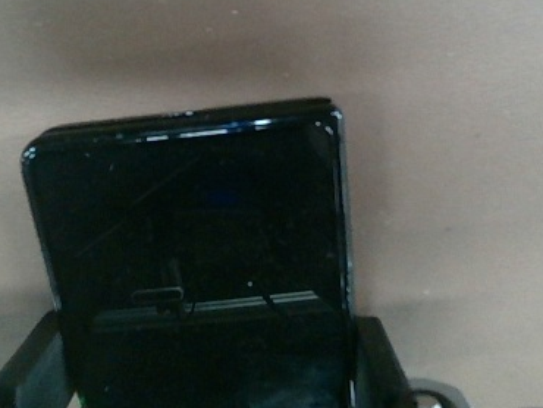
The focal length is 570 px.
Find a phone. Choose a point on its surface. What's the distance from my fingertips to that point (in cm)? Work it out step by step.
Where the fingertips would meet: pixel (218, 336), depth ≈ 16.4 cm
Phone: pixel (191, 229), depth ≈ 12.7 cm
Ahead = object depth - fingertip depth = 12.7 - 16.4 = -3.7 cm
Right of the fingertips ≈ -0.4 cm
Down from the fingertips ≈ -3.8 cm
Distance = √(ahead² + right² + down²) = √((-3.7)² + (-0.4)² + (-3.8)²) = 5.3 cm
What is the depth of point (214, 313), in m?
0.132
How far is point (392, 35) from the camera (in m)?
0.126
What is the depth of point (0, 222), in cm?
13.7
